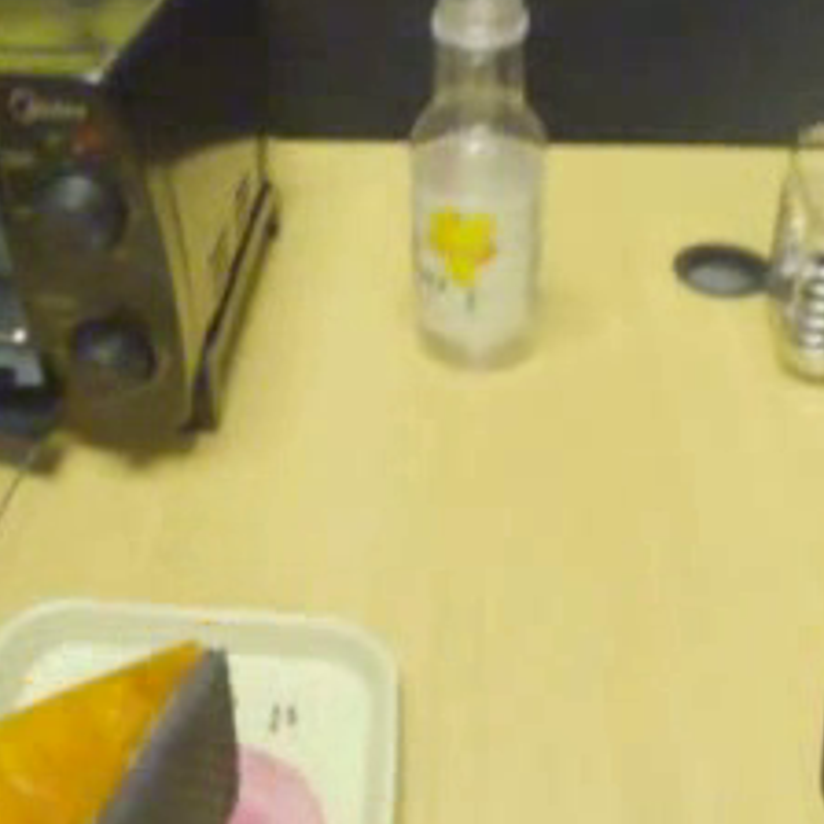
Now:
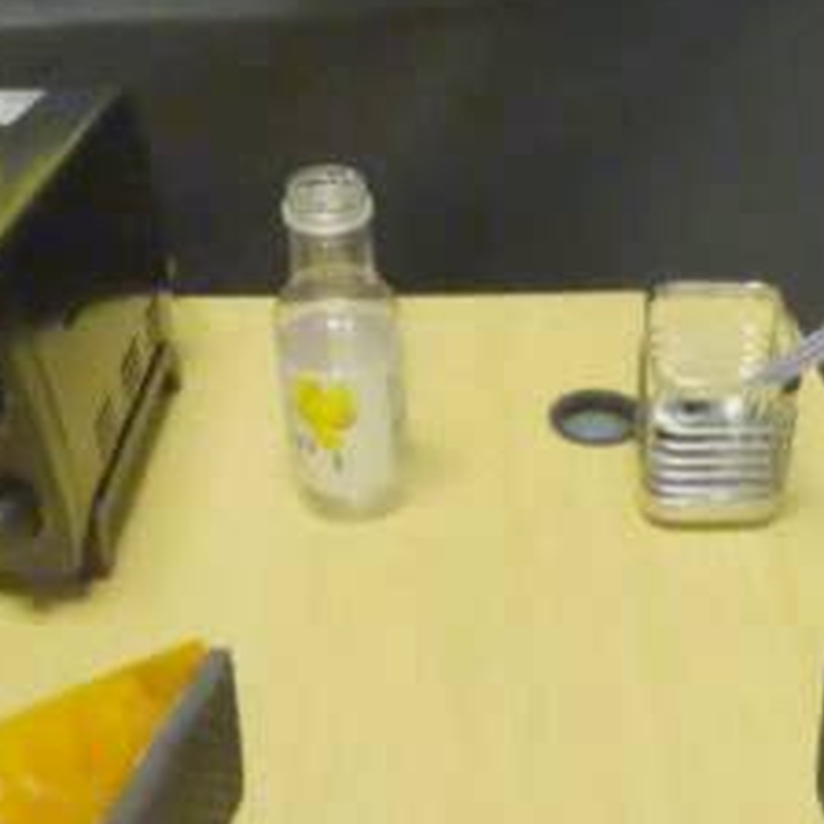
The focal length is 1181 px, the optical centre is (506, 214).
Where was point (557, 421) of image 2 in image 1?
[681, 273]
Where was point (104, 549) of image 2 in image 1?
[213, 399]
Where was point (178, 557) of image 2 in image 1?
[288, 411]
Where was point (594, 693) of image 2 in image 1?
[751, 547]
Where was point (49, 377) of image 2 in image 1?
[173, 196]
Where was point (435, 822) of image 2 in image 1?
[597, 683]
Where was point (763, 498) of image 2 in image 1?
out of view
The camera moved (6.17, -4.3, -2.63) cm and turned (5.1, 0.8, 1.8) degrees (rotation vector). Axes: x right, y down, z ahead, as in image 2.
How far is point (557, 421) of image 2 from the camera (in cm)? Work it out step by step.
Same point in image 1: (681, 273)
Lens distortion: too large to triangulate
Depth by eye ≈ 67.1 cm
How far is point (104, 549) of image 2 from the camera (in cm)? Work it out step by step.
Same point in image 1: (213, 399)
Lens distortion: too large to triangulate
Depth by eye ≈ 54.1 cm
